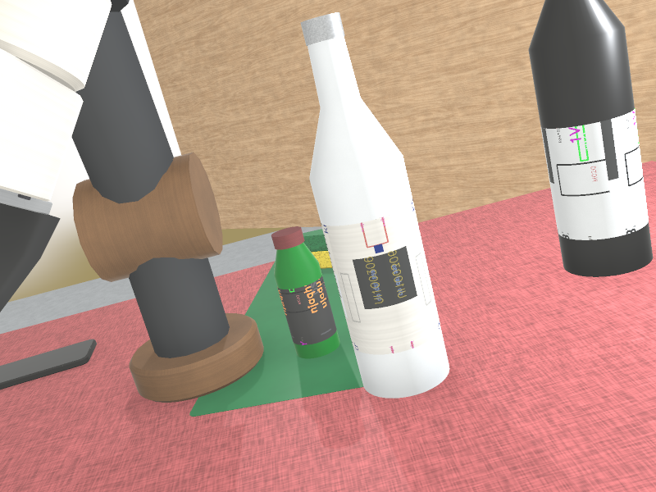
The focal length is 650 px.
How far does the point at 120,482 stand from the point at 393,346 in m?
0.24

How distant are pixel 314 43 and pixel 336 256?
0.530ft

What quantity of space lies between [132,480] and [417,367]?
241mm

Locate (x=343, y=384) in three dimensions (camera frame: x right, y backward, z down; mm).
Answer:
(14, -577, 122)

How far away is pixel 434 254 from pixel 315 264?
0.27m

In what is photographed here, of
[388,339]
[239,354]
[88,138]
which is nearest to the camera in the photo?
[388,339]

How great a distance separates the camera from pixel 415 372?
525mm

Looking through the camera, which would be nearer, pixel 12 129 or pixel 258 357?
pixel 12 129

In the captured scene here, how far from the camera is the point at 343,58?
19.10 inches

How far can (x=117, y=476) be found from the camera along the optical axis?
0.52 m

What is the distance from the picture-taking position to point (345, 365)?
0.61 metres

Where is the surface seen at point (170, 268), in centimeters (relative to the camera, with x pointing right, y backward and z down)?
(-14.9, -61.8, 2.1)

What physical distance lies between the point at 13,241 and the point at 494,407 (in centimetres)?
34.9

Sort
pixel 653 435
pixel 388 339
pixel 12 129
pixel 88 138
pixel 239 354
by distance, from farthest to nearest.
pixel 239 354 > pixel 88 138 > pixel 388 339 > pixel 653 435 > pixel 12 129

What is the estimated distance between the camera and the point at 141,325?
2.881 ft

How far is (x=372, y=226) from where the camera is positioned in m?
0.49

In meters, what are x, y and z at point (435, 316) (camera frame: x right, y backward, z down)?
(0.087, -0.533, 0.058)

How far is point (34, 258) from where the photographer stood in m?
0.30

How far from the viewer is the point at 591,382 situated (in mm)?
484

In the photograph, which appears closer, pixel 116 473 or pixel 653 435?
pixel 653 435

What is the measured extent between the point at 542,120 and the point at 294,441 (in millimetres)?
395

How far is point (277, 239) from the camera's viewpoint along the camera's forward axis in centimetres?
62.3

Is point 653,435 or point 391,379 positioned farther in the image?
point 391,379
